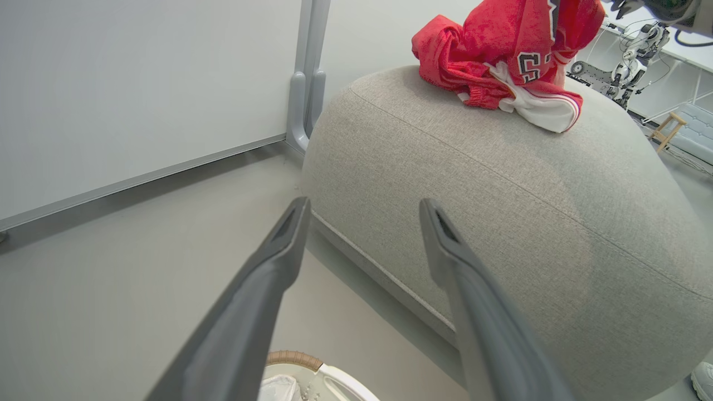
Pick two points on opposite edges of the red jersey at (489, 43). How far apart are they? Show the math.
True size ≈ 17.6 cm
Opposite edges: (422, 27), (567, 63)
Size in pixels = sqrt((567 - 422)^2 + (63 - 27)^2) = 149 px
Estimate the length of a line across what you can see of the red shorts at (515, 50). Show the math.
True size ≈ 17.2 cm
Opposite edges: (423, 27), (567, 63)
Size in pixels = sqrt((567 - 423)^2 + (63 - 27)^2) = 148 px
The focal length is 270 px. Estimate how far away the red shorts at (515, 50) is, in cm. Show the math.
Distance from the camera = focal length * true size / size in pixels = 270 * 17.2 / 148 = 31.4 cm
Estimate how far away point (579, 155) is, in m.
0.329
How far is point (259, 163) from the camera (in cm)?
72.0
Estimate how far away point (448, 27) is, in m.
0.321
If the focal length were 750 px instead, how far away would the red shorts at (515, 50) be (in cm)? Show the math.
Distance from the camera = focal length * true size / size in pixels = 750 * 17.2 / 148 = 87.2 cm
